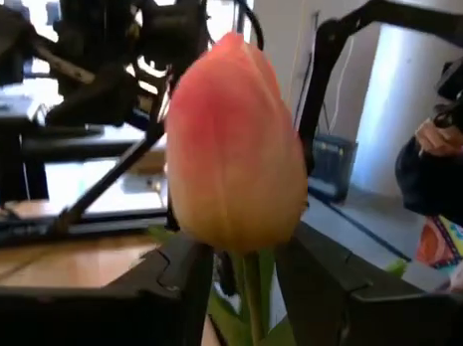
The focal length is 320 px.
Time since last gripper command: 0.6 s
What lateral offset separates the pink flower seen at x=236, y=146 from the gripper's fingertips? In inches, please. Digits only. Positive means right.
Answer: -0.2
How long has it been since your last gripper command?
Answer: It has been 0.6 s since the last gripper command.
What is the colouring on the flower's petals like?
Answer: The petals blend softly from pink into a pale yellow.
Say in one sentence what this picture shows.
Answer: A pink and pale yellow tulip stands upright between your dark gripper fingers, with a blurry indoor room behind it.
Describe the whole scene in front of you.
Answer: A tulip with a green stem is in front of you, between the dark fingers of your gripper. Behind it is a blurry, bright room with black equipment and arm-like shapes. Part of a person's hand and dark sleeve seems to be visible at the right edge.
